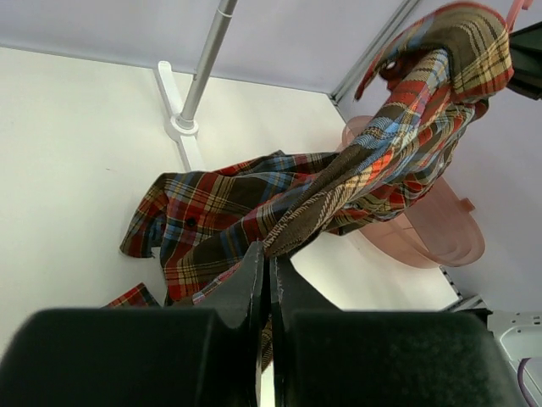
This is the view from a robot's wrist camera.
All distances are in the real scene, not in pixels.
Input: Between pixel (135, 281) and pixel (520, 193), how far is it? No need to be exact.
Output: 82 centimetres
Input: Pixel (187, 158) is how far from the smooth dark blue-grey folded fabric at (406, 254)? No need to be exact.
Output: not visible
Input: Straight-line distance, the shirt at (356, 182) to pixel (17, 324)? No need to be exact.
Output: 42 centimetres
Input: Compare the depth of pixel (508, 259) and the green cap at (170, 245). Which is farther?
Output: not in this picture
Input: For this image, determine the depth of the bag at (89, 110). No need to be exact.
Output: not in this picture
